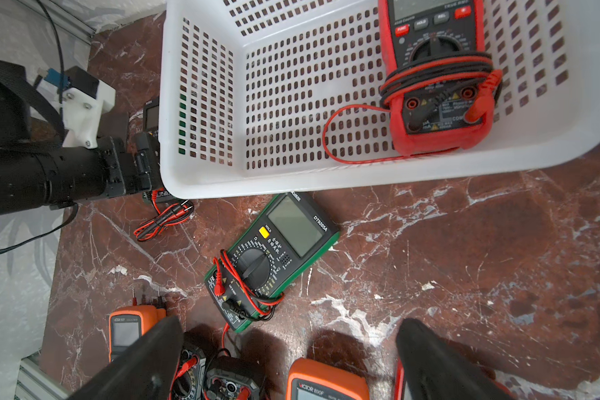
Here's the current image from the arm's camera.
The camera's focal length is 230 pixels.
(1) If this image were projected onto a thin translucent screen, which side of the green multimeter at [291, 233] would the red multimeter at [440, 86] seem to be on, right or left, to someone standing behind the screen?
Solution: left
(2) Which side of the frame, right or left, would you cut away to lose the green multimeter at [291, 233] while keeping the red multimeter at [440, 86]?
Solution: left
